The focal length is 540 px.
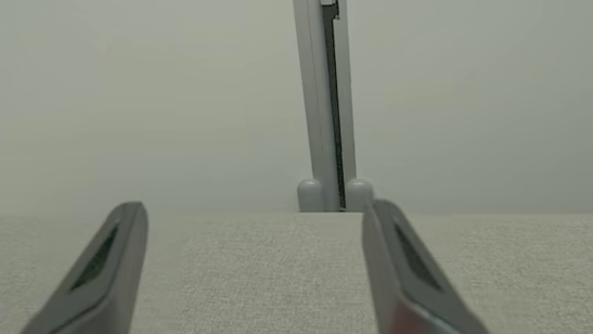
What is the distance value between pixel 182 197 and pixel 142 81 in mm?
193

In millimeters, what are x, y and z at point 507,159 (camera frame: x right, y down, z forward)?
(268, -9, 714)

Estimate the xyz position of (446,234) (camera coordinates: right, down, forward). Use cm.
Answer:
(10.8, 5.0, 40.3)

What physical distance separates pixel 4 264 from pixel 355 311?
28.4cm

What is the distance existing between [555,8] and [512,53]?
65 mm

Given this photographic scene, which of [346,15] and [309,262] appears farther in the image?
[346,15]

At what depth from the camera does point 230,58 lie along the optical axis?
72.1 cm

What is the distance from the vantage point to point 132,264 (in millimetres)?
91

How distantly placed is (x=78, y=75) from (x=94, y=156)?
5.26 inches

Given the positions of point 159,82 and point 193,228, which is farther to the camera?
point 159,82

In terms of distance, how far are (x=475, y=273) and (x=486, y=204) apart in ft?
1.397

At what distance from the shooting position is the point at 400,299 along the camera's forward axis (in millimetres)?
83

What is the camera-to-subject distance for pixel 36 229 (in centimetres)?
47.3

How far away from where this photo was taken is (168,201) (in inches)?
32.99

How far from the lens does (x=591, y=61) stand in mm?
646

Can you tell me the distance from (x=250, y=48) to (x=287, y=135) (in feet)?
0.431

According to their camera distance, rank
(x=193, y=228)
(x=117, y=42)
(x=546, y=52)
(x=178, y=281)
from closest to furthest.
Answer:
(x=178, y=281) → (x=193, y=228) → (x=546, y=52) → (x=117, y=42)

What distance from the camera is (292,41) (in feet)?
2.291

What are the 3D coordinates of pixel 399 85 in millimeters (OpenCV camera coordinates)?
(128, -104, 695)

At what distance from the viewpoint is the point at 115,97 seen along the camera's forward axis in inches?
30.53

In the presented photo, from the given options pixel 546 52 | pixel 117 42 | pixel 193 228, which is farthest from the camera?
pixel 117 42

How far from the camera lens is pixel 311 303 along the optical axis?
32.6 cm
